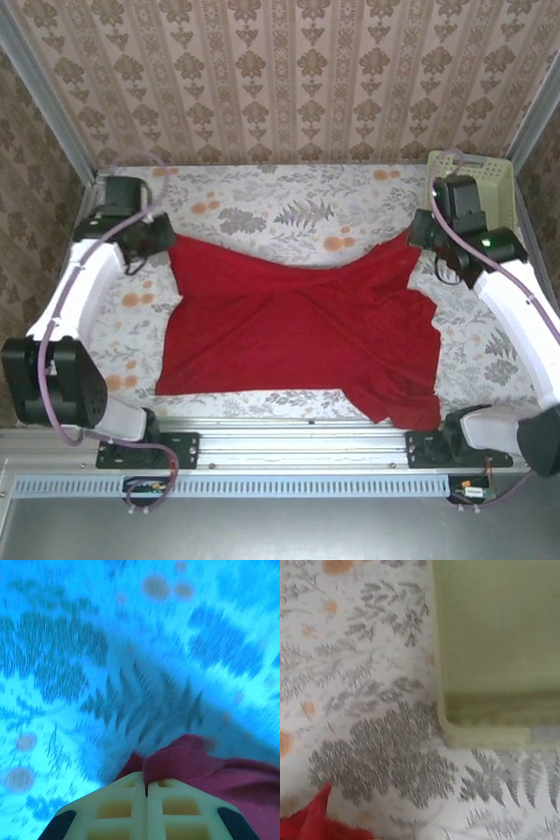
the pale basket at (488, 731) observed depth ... 27.3 centimeters
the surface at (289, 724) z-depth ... 36.8 centimeters
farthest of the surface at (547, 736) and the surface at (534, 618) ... the surface at (534, 618)
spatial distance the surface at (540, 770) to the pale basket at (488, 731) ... 10.1 centimeters
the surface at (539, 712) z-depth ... 36.4 centimeters
